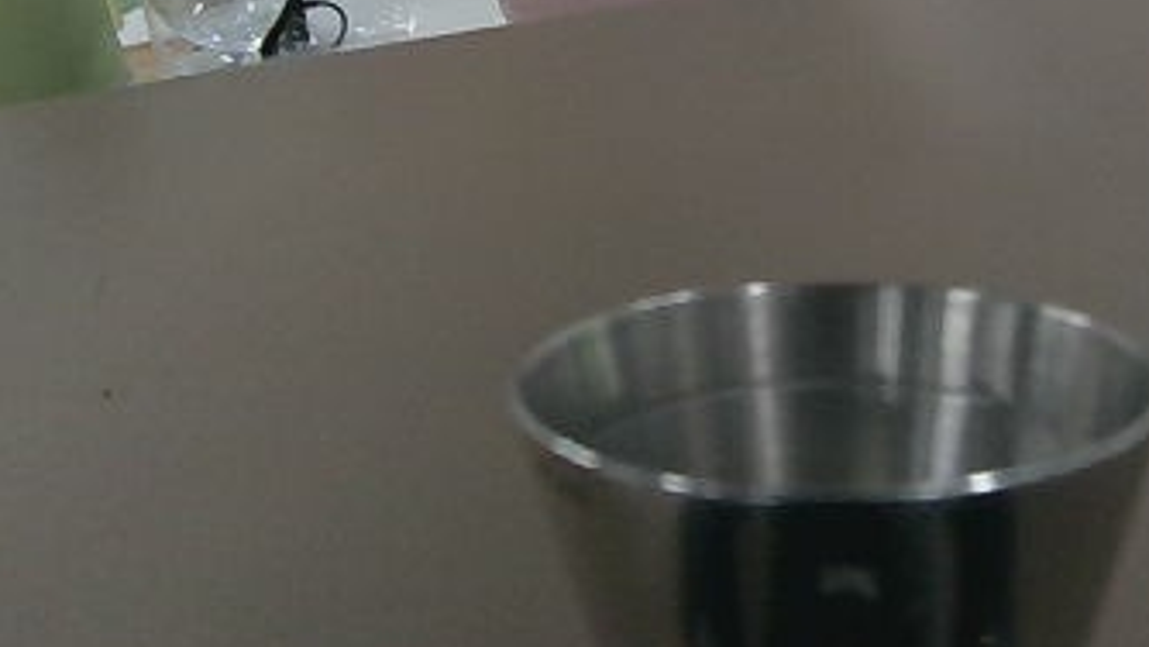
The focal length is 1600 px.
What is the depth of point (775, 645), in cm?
13.3
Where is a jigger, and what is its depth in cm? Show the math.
Location: (837, 504)
Endpoints: (579, 595), (1102, 595)
Apparent size = 1102 - 579 = 523 px
True size ≈ 4.6 cm
Depth = focal length · true size / apparent size = 1600 · 4.6 / 523 = 14.1 cm
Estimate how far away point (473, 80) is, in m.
0.646
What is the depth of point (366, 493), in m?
0.358
